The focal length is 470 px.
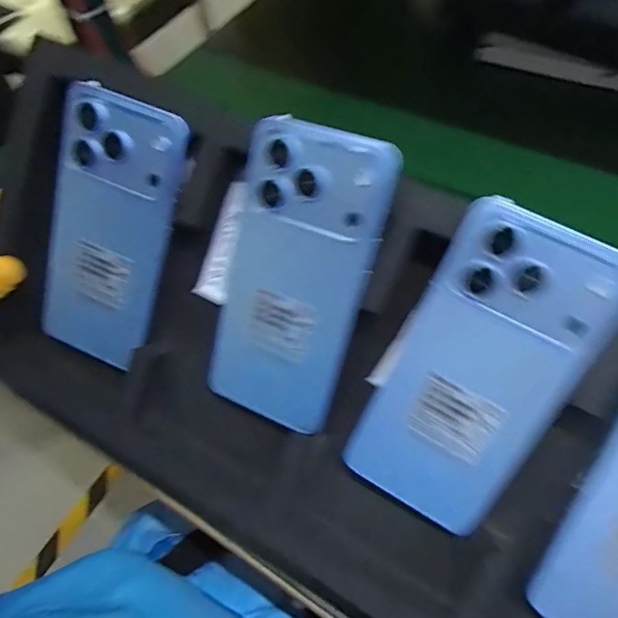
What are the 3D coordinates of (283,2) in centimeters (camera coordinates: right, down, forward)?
(-3.9, -46.8, 71.7)

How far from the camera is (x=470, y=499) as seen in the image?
0.244 meters

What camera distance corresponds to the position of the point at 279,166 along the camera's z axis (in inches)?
9.50

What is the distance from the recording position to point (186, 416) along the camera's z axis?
0.303m

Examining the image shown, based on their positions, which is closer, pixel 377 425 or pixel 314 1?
pixel 377 425

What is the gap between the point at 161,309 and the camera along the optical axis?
30.0cm

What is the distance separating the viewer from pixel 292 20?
2.357 feet

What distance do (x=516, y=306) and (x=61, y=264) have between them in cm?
26.9

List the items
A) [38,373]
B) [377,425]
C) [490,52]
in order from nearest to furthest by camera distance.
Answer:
[377,425] → [38,373] → [490,52]

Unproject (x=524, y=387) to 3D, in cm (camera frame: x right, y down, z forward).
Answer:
(10.4, 3.8, 22.7)

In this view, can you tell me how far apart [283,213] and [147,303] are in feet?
0.373

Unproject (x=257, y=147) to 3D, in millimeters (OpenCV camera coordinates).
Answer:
(-27, -84, 245)

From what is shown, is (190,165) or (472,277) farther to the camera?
(190,165)

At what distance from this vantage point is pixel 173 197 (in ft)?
0.887

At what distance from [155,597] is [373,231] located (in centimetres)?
28.4

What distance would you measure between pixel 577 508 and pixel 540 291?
10.6 cm

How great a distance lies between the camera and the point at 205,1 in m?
0.797

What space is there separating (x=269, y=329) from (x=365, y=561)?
14.8cm

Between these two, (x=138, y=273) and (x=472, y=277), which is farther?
(x=138, y=273)

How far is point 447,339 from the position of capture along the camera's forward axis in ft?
0.771

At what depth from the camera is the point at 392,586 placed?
26.9 centimetres

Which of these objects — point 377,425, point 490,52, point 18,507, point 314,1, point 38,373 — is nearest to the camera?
point 377,425

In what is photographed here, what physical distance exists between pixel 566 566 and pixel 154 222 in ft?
0.929
